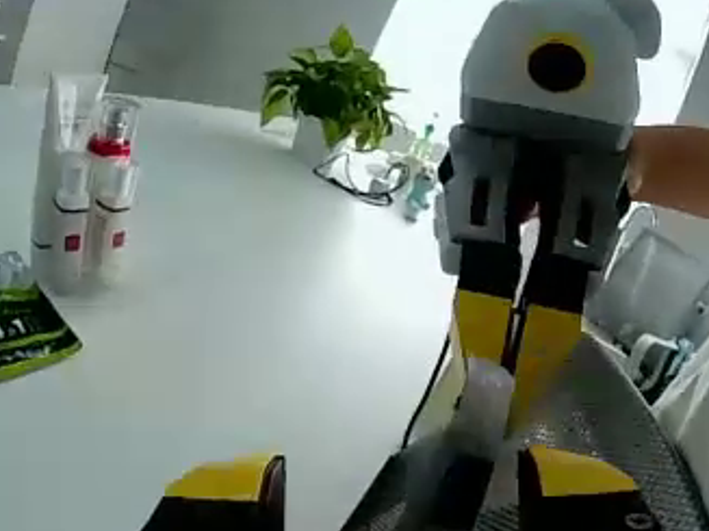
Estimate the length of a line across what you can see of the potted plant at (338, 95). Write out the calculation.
True size ≈ 27.9 cm
Endpoints: (297, 129), (378, 63)
Apparent size = sqrt((378 - 297)^2 + (129 - 63)^2) = 104 px
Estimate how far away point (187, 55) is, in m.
2.75
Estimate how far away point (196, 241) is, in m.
0.52
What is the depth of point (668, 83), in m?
2.12
